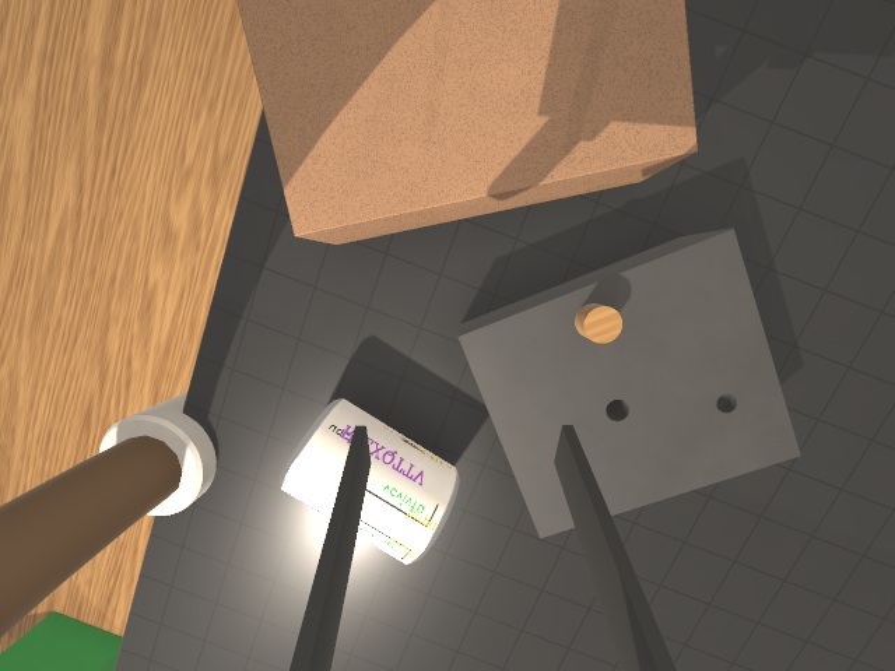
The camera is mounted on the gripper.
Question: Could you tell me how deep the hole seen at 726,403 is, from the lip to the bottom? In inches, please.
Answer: 0.3

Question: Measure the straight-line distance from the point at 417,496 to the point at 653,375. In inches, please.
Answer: 6.7

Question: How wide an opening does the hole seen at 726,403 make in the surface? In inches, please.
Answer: 0.5

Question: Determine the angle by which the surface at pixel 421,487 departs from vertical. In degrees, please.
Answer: 41

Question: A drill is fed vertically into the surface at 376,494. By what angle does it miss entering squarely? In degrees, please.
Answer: 21

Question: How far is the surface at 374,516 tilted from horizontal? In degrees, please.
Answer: 0

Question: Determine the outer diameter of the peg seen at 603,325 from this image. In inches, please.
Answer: 0.8

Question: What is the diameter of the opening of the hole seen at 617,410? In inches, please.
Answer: 0.6

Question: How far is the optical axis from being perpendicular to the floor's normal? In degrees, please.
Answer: 80

